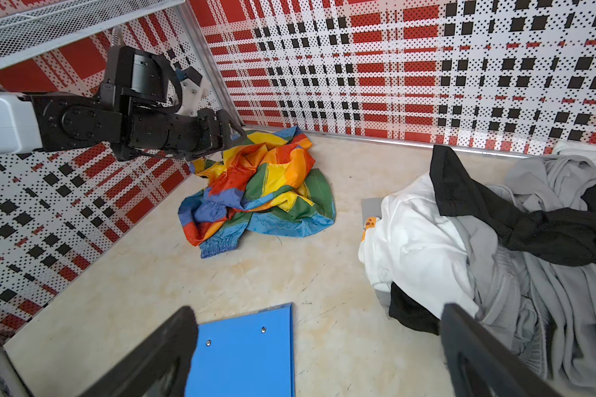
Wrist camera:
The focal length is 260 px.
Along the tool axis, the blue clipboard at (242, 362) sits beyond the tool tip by 16 cm.
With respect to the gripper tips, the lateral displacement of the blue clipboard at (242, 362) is 11 cm to the left.
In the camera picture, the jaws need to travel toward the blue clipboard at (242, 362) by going down.
